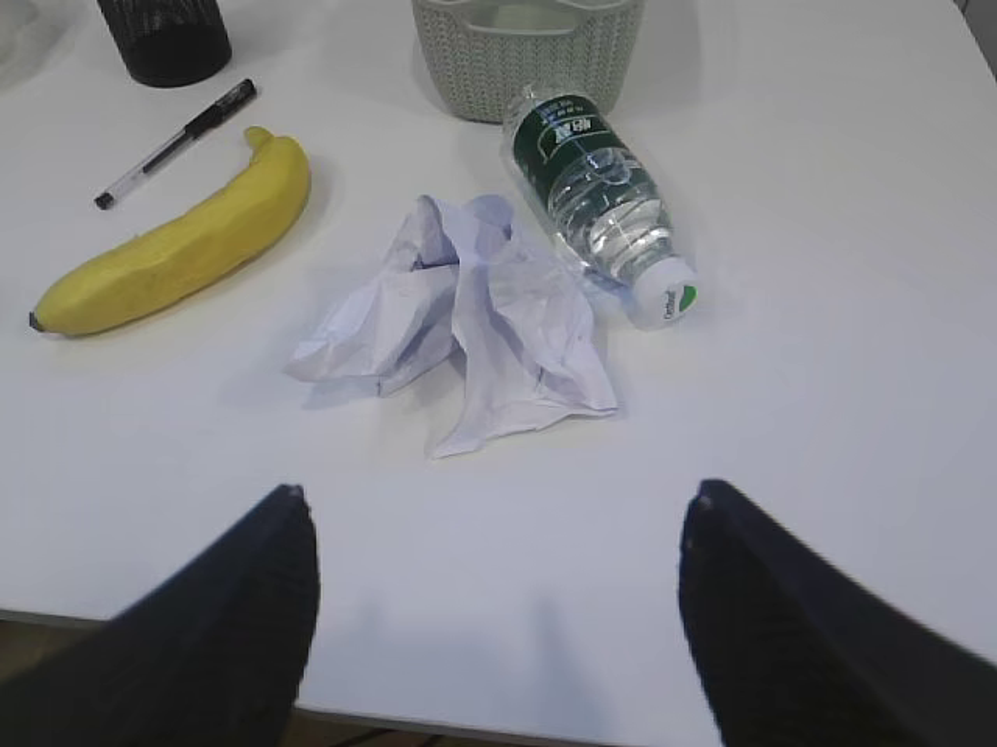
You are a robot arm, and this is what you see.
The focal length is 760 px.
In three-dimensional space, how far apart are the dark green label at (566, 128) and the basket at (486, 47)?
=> 8.5 centimetres.
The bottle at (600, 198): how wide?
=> 5.8 centimetres.
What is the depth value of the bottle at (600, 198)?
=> 41.5 centimetres.
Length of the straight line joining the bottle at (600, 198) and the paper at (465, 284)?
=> 10.4 centimetres.
